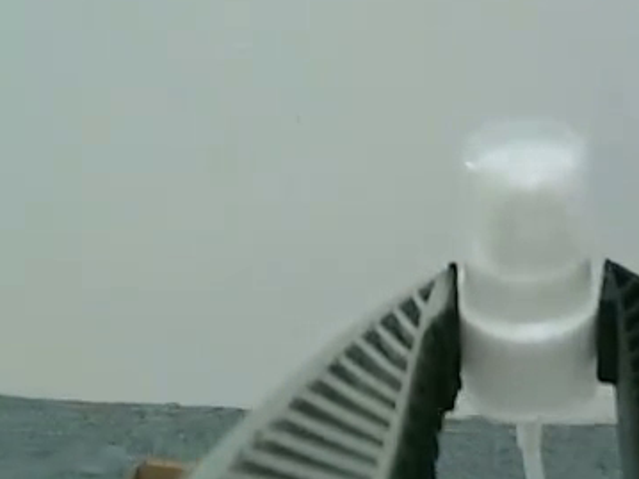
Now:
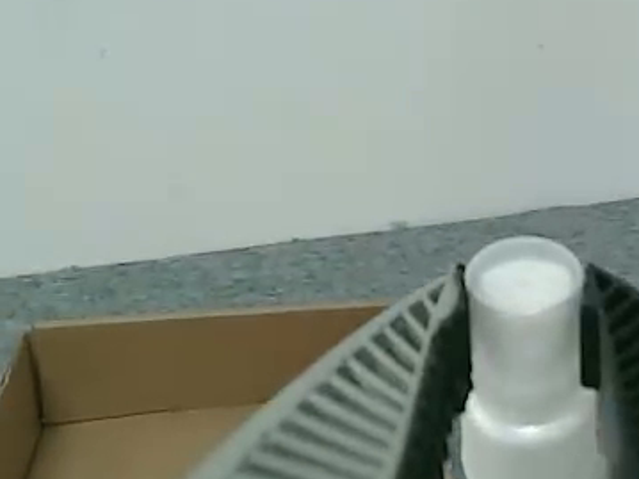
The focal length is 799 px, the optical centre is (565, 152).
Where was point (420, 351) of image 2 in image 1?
on the gripper
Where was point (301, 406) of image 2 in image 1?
on the gripper
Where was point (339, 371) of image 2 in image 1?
on the gripper
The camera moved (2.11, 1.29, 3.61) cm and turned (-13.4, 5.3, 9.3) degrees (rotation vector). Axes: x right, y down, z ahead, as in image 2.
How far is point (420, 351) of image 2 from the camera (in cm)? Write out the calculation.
Same point in image 1: it moves with the camera, so can't triangulate
Depth by eye ≈ 10.6 cm
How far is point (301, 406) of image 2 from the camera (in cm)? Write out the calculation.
Same point in image 1: it moves with the camera, so can't triangulate
Depth by eye ≈ 9.4 cm
